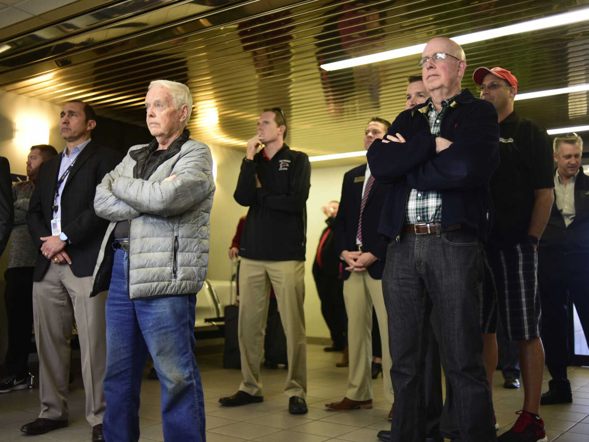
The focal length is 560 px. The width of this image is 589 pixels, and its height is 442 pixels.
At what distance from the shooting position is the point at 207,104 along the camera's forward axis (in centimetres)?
650

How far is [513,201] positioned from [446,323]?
1.15m

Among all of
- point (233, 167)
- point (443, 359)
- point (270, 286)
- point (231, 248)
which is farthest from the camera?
point (233, 167)

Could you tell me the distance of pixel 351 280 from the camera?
386cm

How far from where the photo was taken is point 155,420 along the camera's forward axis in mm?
3587

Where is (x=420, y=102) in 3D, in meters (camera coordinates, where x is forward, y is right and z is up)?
(3.37, 0.76, 0.72)

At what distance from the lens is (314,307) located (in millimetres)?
9453

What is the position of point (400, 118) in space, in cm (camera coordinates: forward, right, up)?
(242, 46, 45)

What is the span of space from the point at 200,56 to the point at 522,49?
2793mm

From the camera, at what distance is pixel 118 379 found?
2338 millimetres

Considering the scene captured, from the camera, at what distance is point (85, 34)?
464 centimetres

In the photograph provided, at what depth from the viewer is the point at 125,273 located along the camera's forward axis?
233 cm

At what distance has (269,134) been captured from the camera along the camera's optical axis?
4.16m

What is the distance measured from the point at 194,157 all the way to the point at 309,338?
727 centimetres

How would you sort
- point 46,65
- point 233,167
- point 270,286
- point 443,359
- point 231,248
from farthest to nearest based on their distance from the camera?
1. point 233,167
2. point 231,248
3. point 46,65
4. point 270,286
5. point 443,359

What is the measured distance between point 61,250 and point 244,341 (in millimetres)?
1425

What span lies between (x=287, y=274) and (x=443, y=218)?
1.95m

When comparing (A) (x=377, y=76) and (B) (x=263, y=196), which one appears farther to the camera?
(A) (x=377, y=76)

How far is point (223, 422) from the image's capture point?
3512 millimetres

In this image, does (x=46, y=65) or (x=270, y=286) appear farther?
(x=46, y=65)

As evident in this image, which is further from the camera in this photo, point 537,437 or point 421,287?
point 537,437

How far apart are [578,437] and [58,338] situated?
3135 millimetres

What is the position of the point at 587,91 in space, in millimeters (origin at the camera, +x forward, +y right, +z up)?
(5732, 3009, 1333)
